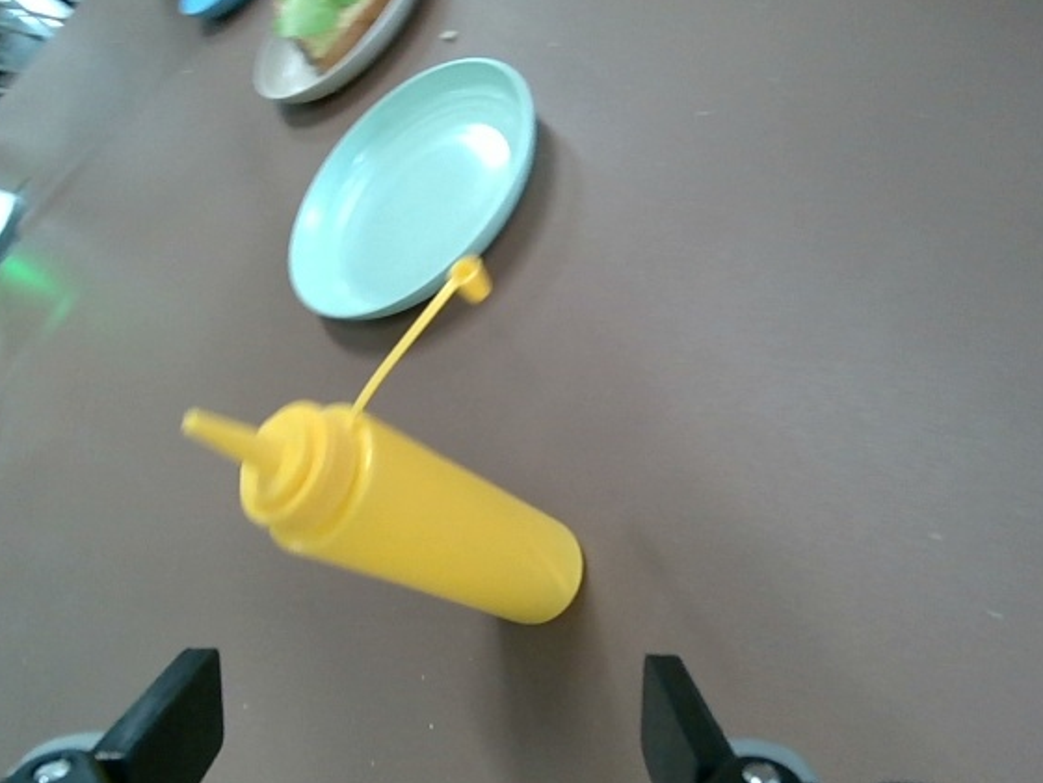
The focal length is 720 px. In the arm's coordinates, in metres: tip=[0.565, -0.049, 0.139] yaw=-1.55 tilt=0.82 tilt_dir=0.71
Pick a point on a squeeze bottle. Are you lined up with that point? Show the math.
Squeeze bottle: at (346, 490)
Spot straight below the gripper: (669, 711)
Error right in the image ≈ -0.033 m
Error up in the image ≈ 0.052 m
Image right, in the arm's axes = (cos(yaw), sin(yaw)) = (cos(-1.55), sin(-1.55)) = (0.021, -1.000)
Image up, in the arm's axes = (-sin(yaw), cos(yaw)) = (1.000, 0.021)
Move = error right * image right + error up * image up = -0.033 * (0.021, -1.000) + 0.052 * (1.000, 0.021) = (0.051, 0.034) m
Target = tip + move = (0.565, -0.049) + (0.051, 0.034) = (0.616, -0.015) m
Distance to move = sqrt(0.051^2 + 0.034^2) = 0.061 m
Lined up (within 0.02 m)? 0.061 >= 0.02, so no
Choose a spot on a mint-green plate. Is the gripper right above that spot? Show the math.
Mint-green plate: at (421, 183)
Spot straight below the gripper: (669, 711)
Error right in the image ≈ -0.130 m
Error up in the image ≈ 0.343 m
Image right, in the arm's axes = (cos(yaw), sin(yaw)) = (cos(-1.55), sin(-1.55)) = (0.021, -1.000)
Image up, in the arm's axes = (-sin(yaw), cos(yaw)) = (1.000, 0.021)
Move = error right * image right + error up * image up = -0.130 * (0.021, -1.000) + 0.343 * (1.000, 0.021) = (0.340, 0.137) m
Target = tip + move = (0.565, -0.049) + (0.340, 0.137) = (0.905, 0.088) m
Distance to move = sqrt(0.340^2 + 0.137^2) = 0.367 m
Lined up (within 0.02 m)? 0.367 >= 0.02, so no
